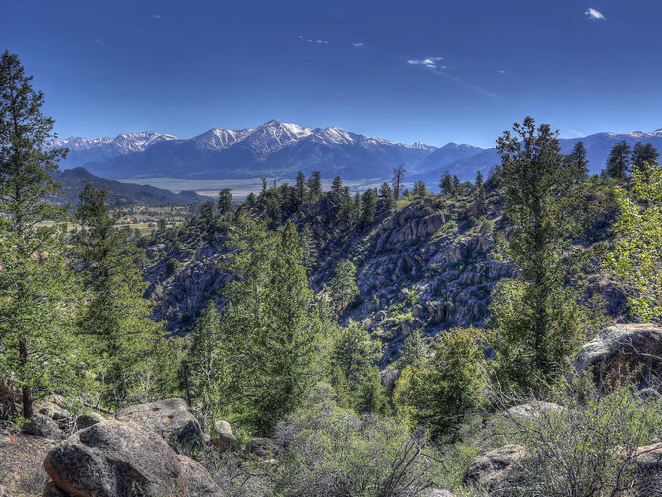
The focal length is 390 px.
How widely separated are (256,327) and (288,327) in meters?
1.90

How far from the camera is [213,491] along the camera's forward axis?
9258 mm

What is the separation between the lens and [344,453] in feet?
24.1

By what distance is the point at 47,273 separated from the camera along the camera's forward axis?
13.5 metres

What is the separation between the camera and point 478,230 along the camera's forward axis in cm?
6822

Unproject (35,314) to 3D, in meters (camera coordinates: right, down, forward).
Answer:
(-8.98, 2.11, 12.47)

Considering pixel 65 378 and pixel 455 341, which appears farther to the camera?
pixel 455 341

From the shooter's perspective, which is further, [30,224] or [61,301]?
[30,224]

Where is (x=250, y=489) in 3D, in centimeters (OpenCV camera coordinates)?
(-183, 564, 868)

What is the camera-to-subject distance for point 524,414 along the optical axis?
602 centimetres

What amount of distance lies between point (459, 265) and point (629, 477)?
6509 cm

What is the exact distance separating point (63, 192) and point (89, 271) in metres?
4.95

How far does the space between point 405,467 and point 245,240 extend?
23.0 meters

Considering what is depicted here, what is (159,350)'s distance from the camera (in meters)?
27.7

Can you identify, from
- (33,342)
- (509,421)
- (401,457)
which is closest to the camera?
(509,421)

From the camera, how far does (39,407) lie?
14.5m

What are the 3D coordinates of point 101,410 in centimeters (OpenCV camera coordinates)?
(-1021, 741, 1765)

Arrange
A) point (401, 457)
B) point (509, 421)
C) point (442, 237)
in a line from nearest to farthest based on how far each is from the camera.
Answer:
point (509, 421), point (401, 457), point (442, 237)

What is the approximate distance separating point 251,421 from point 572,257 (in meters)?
15.0

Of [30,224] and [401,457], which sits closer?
[401,457]

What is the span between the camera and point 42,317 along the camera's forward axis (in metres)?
12.6

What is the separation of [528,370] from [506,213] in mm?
5590

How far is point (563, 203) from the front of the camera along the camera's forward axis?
1346 centimetres
